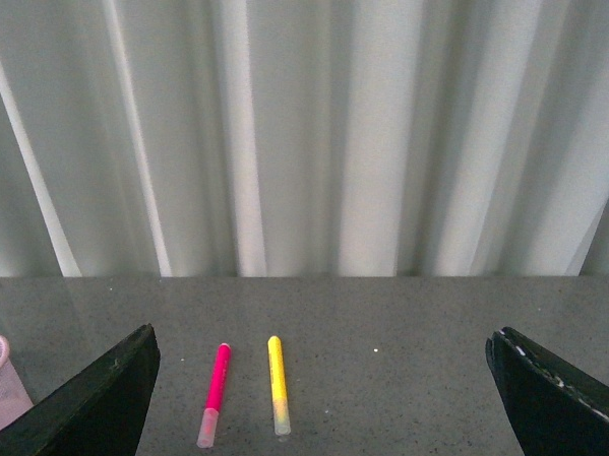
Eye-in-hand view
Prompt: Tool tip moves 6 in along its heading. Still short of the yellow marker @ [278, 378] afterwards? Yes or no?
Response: yes

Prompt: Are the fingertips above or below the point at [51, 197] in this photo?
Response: below

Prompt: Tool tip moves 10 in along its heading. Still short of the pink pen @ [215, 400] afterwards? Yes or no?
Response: no

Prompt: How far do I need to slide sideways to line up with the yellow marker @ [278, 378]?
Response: left by 1.6 cm

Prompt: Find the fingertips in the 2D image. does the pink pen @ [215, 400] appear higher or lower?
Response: lower

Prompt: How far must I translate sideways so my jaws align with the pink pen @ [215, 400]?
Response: left by 8.2 cm

